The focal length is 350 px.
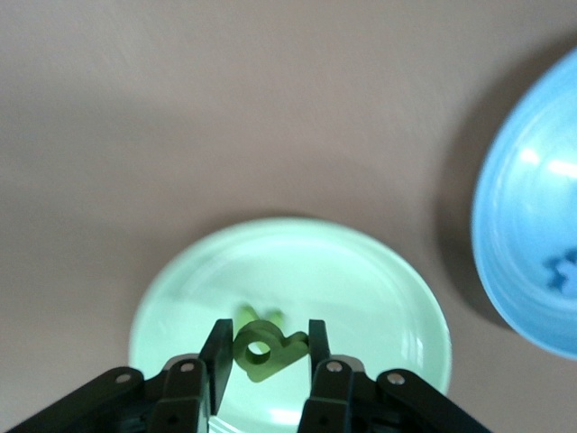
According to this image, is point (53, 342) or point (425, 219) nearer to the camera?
point (425, 219)

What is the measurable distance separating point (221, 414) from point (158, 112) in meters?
0.210

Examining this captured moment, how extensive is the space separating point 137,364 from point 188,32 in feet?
0.651

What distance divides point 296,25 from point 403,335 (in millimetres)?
202

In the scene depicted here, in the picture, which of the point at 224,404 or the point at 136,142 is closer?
the point at 136,142

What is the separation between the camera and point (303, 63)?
0.645 feet

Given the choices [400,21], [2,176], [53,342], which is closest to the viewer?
[400,21]

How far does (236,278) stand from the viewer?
22.4cm

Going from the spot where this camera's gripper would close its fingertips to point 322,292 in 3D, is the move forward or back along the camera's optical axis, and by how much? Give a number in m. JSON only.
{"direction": "forward", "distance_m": 0.063}

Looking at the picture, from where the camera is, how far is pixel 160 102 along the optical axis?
0.202 m

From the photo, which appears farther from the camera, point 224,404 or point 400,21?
point 224,404

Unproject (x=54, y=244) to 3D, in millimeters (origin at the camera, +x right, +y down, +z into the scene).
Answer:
(-153, 15, 224)

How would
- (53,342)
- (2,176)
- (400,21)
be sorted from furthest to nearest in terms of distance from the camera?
(53,342), (2,176), (400,21)

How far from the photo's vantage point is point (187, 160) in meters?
0.210

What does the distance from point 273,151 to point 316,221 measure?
0.051m

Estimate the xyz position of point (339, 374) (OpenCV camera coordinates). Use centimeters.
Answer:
(1.6, 5.0, 11.3)

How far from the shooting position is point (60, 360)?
0.246m

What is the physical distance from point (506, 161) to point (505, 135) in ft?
0.063

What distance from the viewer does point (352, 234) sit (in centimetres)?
19.3

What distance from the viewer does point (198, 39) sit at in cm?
19.3

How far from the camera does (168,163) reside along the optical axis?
0.691ft

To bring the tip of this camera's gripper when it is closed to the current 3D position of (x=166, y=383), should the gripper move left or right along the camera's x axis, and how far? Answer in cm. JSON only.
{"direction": "left", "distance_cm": 2.9}

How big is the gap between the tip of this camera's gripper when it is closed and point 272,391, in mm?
102

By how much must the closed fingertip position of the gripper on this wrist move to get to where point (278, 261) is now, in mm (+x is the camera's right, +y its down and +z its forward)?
(2, -37, 56)

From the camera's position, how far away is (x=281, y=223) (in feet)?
0.625

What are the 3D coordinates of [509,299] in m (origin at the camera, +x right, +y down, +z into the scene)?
(0.137, 0.050, 0.218)

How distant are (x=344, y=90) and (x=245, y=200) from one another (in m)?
0.087
